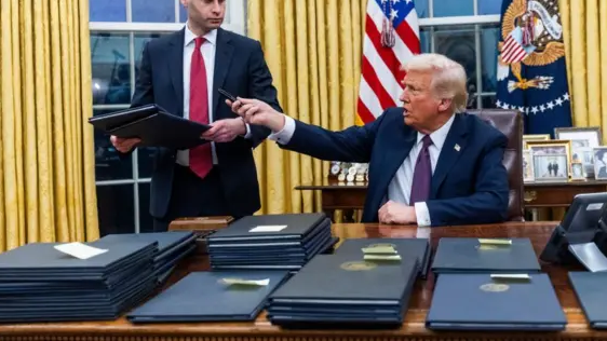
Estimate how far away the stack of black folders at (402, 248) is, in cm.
151.2
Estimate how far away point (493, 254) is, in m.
1.445
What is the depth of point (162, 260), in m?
1.560
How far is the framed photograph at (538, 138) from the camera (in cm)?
376.8
